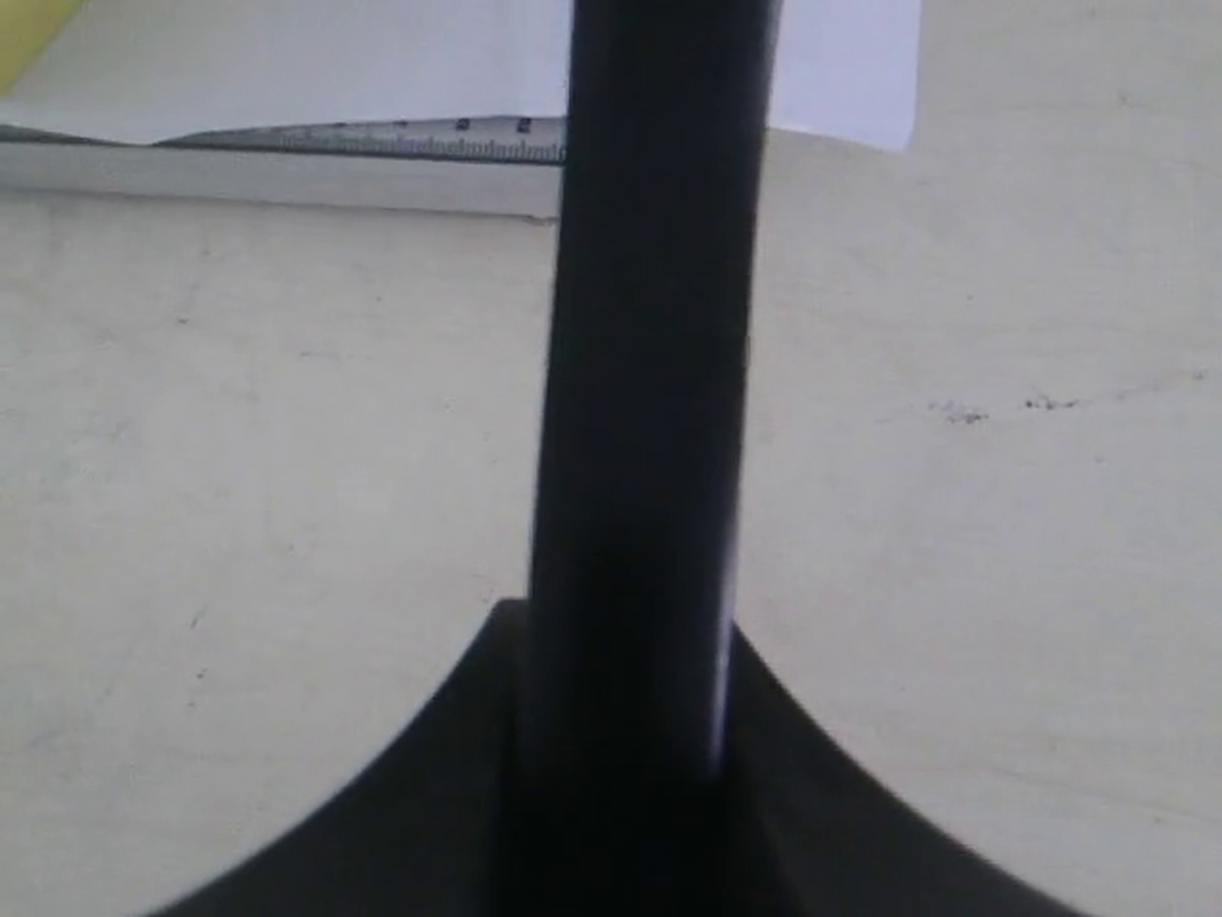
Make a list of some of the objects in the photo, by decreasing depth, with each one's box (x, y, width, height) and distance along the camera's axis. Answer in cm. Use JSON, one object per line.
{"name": "white paper sheet", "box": [0, 0, 920, 149], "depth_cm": 15.4}
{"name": "metal ruler", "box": [0, 118, 565, 102], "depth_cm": 15.3}

